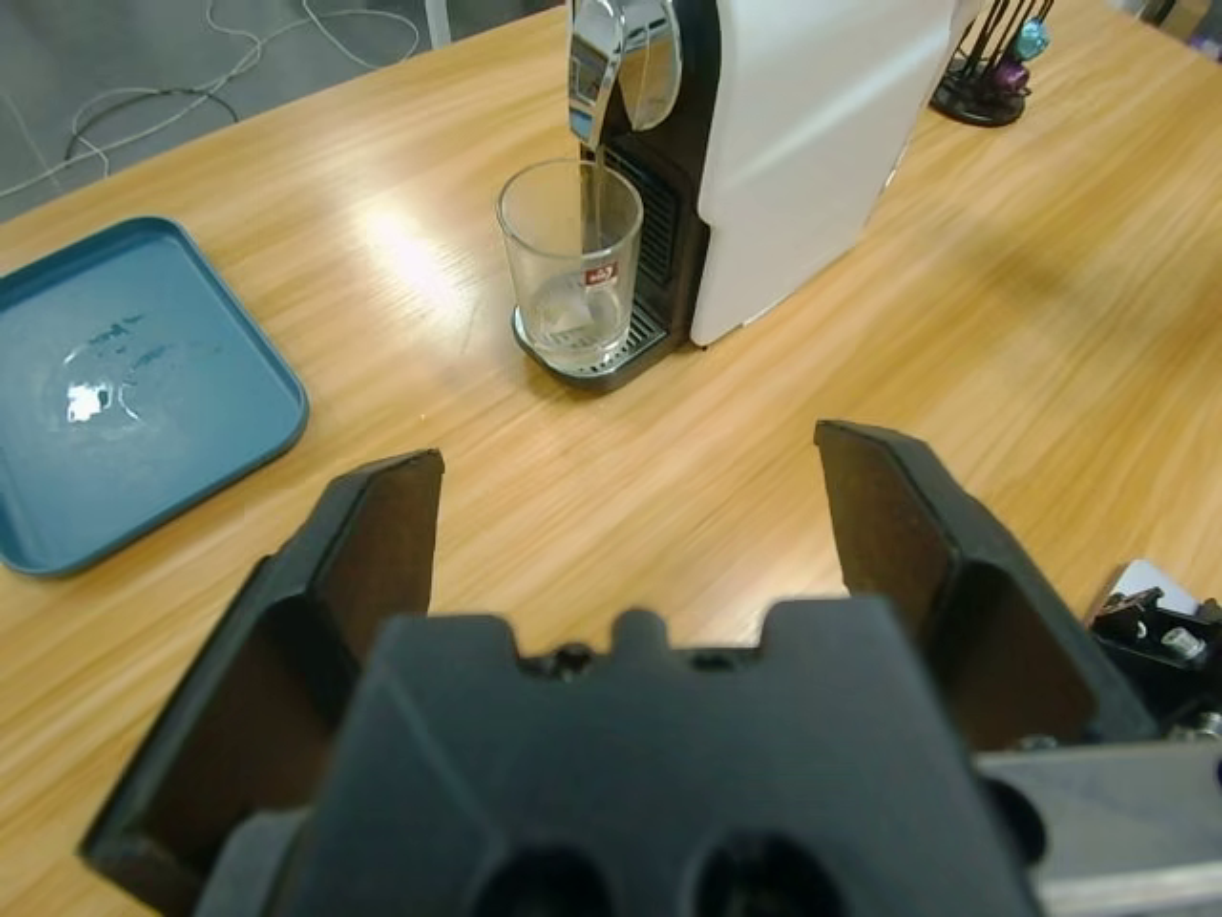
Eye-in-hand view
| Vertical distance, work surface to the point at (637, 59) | 169 mm. |
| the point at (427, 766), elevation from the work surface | 245 mm. |
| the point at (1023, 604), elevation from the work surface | 231 mm. |
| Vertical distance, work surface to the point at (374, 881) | 246 mm. |
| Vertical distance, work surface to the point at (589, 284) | 91 mm. |
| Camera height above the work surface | 296 mm. |
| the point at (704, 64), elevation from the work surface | 172 mm. |
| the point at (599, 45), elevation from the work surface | 173 mm. |
